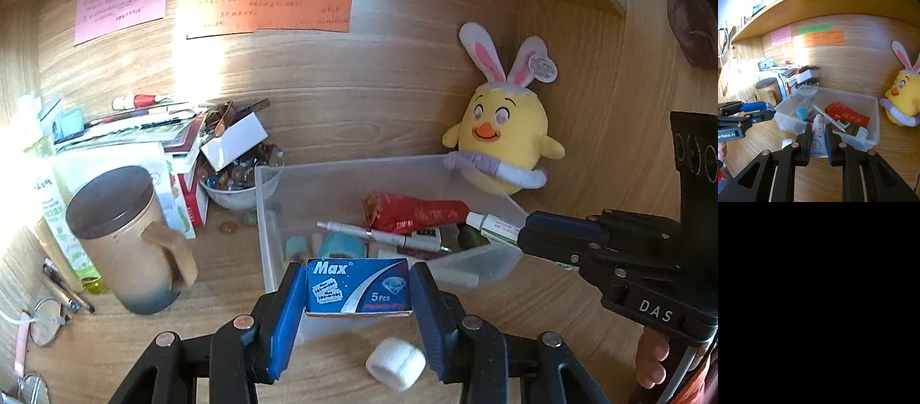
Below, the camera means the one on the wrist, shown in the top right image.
As far as I can tell, the point at (871, 171) is 4.5 centimetres from the camera.
From the camera's viewpoint, the farther of the white ointment tube at (818, 133) and the white pen at (828, 118) is the white pen.
Looking at the red packet at (848, 114) and the small bottle at (861, 132), the camera sits closer to the small bottle.
The picture puts the point at (864, 97) at a depth of 26.6 centimetres.
The camera's distance to the point at (823, 99) is greater than its distance to the point at (852, 139) by 18.1 centimetres.
From the lens, the point at (768, 113) is about 14.8 centimetres away.
The distance between the lens and the point at (794, 74) is 38.7 centimetres.
The segment joining the red packet at (848, 114) and the point at (864, 97) has a length of 7.3 centimetres.
